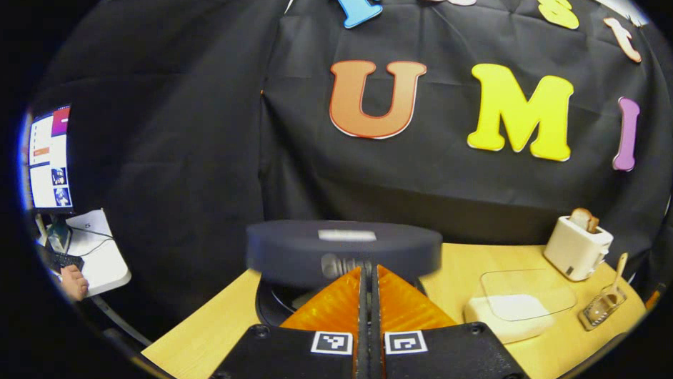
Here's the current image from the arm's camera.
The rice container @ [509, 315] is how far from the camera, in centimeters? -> 22.1 centimeters, roughly.
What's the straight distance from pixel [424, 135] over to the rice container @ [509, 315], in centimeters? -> The distance is about 52.9 centimeters.
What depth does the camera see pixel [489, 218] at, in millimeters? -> 540 millimeters or so.
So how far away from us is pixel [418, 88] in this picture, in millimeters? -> Depth: 544 millimeters.
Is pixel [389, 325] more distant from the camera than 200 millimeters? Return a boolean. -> false
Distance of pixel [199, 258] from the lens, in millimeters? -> Around 702 millimeters.
